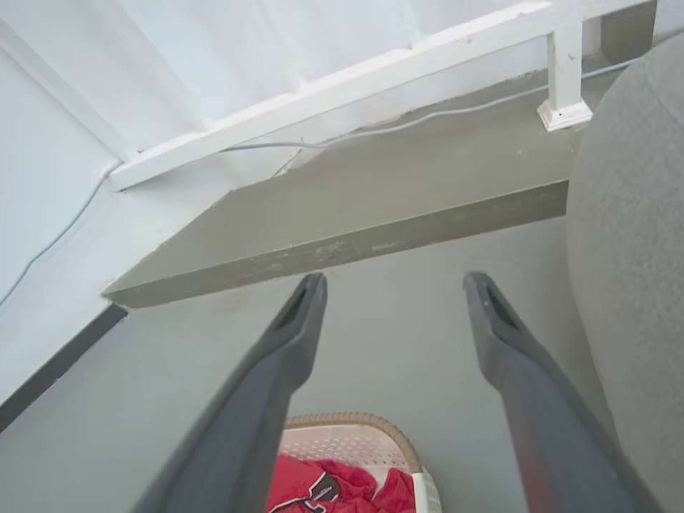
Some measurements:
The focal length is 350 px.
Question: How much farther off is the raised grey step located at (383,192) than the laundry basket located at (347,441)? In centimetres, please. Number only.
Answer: 25.3

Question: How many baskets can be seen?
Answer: One basket.

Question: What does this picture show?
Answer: Two dark gripper fingers reach over a grey floor towards a basket holding red fabric, with a raised grey ledge and white railing beyond.

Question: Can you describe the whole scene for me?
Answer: A grey floor meets a raised grey ledge, with a white railing and a thin cable running along it. A light basket with red cloth inside sits at the bottom, partly behind two dark gripper fingers. A large rounded grey surface fills the right side.

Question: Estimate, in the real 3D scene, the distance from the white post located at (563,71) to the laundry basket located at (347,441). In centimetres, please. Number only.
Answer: 57.7

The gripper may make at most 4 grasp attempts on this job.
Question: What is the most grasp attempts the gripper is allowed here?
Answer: 4 attempts.

